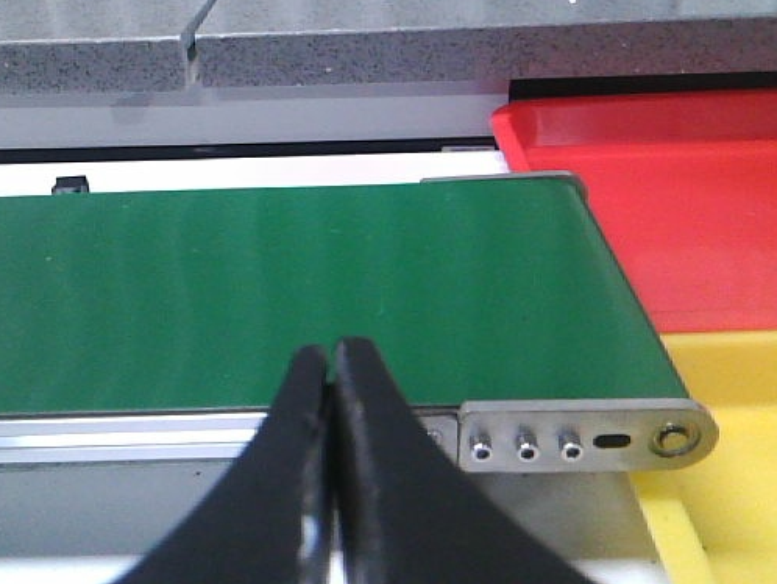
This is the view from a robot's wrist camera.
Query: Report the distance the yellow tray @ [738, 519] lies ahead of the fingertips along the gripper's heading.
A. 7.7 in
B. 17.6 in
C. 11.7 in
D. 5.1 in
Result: D
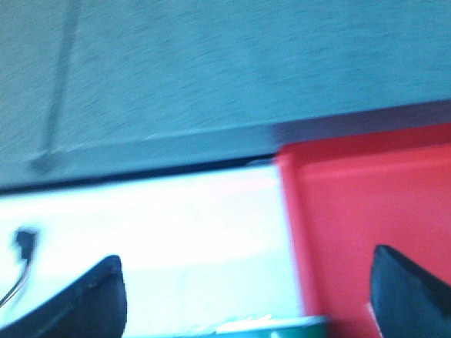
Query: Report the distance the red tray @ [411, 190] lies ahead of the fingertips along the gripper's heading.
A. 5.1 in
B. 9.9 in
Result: B
